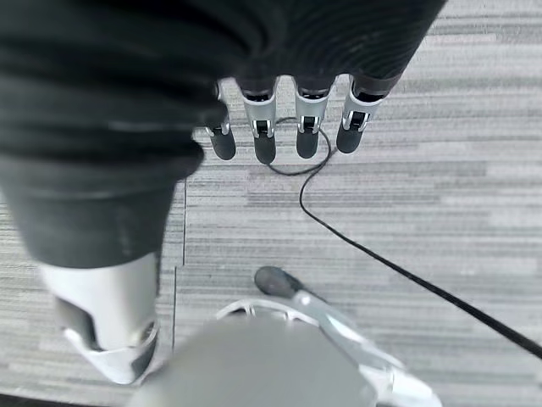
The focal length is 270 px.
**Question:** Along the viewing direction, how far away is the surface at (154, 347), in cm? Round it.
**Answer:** 10 cm.

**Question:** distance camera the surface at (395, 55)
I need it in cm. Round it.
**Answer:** 8 cm.

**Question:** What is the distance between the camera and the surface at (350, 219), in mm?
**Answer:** 562 mm.

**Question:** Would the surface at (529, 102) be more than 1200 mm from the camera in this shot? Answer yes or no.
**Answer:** No.

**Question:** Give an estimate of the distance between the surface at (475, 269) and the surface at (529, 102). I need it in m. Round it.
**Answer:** 0.35 m.

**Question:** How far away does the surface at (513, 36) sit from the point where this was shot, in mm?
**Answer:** 511 mm.

